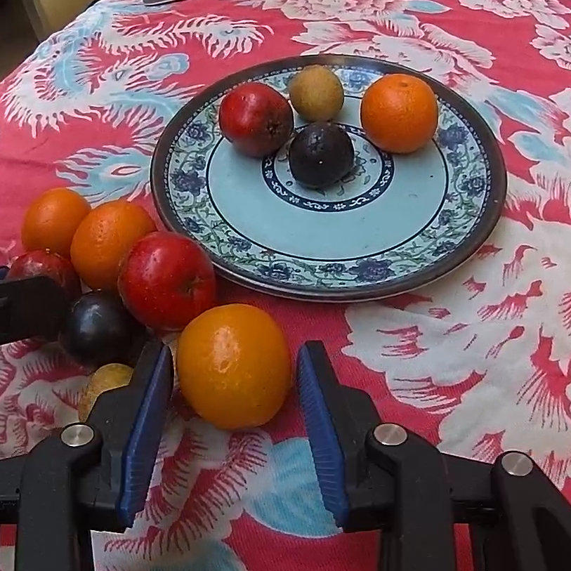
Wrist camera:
<question>Counting objects from the left edge of the photo, would the orange at (234, 375) be counted before the dark plum?</question>
<answer>Yes.</answer>
<question>A mislabeled point sits on the dark plum although it was supposed to mark the orange at (234, 375). Is the mistake an offset to the left or right?</question>
<answer>Right.</answer>
<question>Would the orange at (234, 375) need a longer hook than the tan fruit at (315, 93) to pull it in to the camera?</question>
<answer>No.</answer>
<question>To drag a selection box from the center of the red apple to the center of the orange at (234, 375) in top-origin pixel coordinates, would the y displacement be negative or positive?</question>
<answer>Positive.</answer>
<question>Would the orange at (234, 375) need a longer hook than the tan fruit at (315, 93) to pull it in to the camera?</question>
<answer>No.</answer>
<question>If y increases upward from the bottom of the image, is the y of the red apple minus the y of the orange at (234, 375) negative or positive?</question>
<answer>Positive.</answer>
